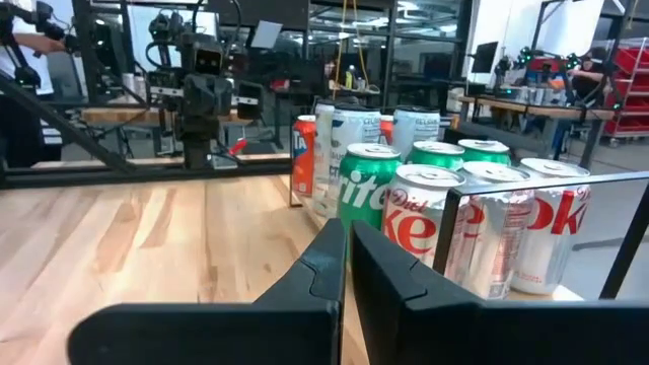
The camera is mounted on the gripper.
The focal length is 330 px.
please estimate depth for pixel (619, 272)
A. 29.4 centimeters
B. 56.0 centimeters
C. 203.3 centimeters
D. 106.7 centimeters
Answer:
A
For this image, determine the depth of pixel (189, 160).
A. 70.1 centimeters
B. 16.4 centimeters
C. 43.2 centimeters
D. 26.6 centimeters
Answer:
A
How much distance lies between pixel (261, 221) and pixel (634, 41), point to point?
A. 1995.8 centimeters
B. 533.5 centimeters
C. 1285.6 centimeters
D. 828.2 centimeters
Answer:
B
